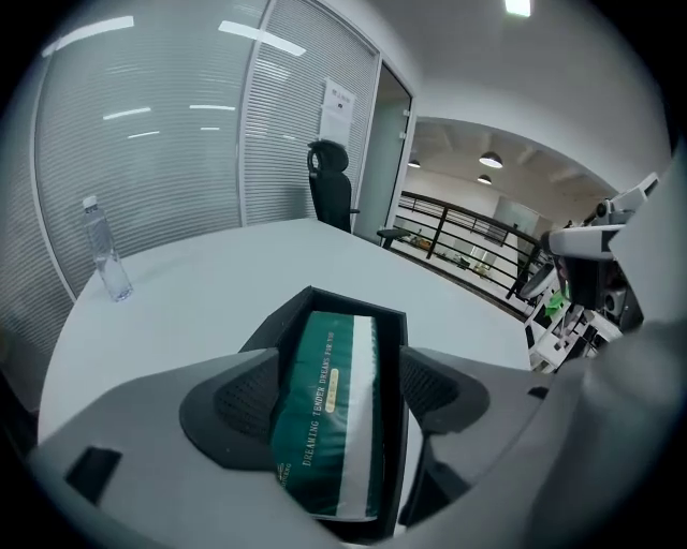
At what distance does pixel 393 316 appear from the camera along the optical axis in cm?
17.9

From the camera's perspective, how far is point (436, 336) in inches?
10.69

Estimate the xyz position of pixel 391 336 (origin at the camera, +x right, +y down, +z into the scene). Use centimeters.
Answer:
(5.9, 7.4, 17.7)

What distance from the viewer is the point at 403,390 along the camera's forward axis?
0.078 metres

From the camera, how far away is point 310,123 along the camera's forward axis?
2.750 ft

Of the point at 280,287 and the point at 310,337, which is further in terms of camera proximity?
the point at 280,287

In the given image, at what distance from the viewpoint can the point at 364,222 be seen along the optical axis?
2.106 meters

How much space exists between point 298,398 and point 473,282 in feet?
8.947

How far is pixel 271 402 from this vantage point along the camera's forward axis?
69 mm

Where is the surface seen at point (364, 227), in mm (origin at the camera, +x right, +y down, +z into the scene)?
(323, -627, 2169)

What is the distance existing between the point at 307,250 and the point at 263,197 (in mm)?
659

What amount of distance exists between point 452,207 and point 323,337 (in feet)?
8.419

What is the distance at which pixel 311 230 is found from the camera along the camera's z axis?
0.675 m

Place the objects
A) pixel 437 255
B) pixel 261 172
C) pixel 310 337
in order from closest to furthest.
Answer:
pixel 310 337
pixel 261 172
pixel 437 255

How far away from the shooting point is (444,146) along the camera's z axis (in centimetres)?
317.8

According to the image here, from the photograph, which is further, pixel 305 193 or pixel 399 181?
pixel 399 181

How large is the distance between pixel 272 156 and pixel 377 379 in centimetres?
112.3

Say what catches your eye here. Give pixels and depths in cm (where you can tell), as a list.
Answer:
- black box-shaped holder [322,300]: 19.3 cm
- clear water bottle [107,252]
